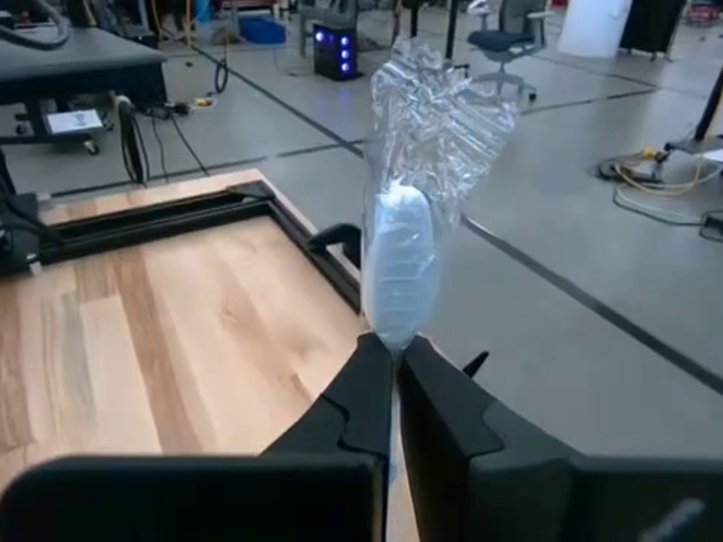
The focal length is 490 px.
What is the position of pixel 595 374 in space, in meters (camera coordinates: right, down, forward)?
(0.801, 0.353, 1.691)

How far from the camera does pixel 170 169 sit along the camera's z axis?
301.8cm

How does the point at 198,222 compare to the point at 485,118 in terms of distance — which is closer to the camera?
the point at 485,118

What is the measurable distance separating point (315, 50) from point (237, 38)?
1681mm

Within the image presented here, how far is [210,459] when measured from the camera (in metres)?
0.036

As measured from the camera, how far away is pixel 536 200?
2808mm

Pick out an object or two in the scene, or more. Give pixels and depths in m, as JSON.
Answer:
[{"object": "plastic-wrapped toothbrush", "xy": [402, 258], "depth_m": 0.099}]

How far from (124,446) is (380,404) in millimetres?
395

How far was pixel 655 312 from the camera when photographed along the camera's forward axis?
1.993 meters

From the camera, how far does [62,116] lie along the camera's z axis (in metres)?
3.158

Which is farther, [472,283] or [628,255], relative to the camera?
[628,255]

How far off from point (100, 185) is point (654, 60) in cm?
590.5

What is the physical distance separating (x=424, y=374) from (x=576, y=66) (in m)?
6.238

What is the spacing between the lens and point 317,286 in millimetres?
584

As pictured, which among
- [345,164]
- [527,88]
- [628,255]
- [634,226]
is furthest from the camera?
[527,88]

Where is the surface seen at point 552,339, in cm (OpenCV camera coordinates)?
(70.9, 25.6, 184.2)

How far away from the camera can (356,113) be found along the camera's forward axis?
4036mm

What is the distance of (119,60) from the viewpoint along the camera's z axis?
0.956 metres
